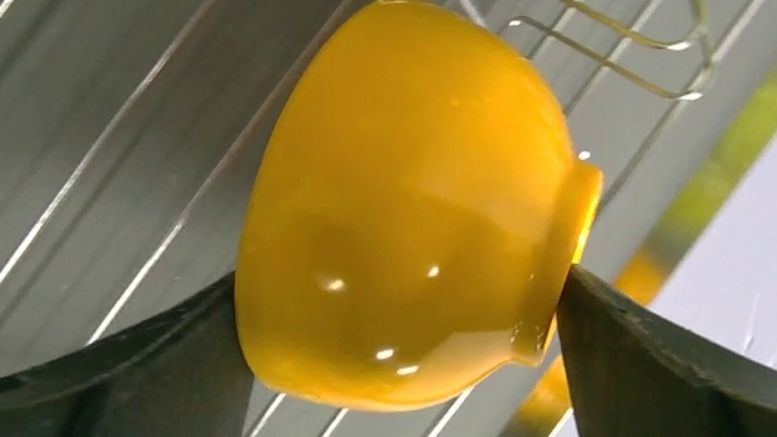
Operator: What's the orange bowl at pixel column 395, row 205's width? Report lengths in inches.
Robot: 2.6 in
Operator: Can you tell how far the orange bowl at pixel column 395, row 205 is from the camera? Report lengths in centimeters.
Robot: 10.9 cm
